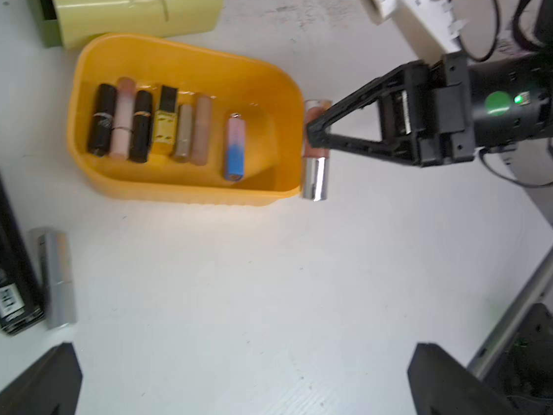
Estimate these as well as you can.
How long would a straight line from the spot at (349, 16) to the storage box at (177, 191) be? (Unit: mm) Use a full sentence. distance from the spot at (349, 16) to the storage box at (177, 191) is roughly 500 millimetres
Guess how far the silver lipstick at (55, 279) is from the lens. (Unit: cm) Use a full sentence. The depth of the silver lipstick at (55, 279) is 27.1 centimetres.
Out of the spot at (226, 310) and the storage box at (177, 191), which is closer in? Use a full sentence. The spot at (226, 310) and the storage box at (177, 191) differ in depth, and the closer of them is the storage box at (177, 191).
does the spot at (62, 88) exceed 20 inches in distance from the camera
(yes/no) no
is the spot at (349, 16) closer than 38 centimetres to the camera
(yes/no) no
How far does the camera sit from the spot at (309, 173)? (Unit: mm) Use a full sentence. The depth of the spot at (309, 173) is 277 millimetres.
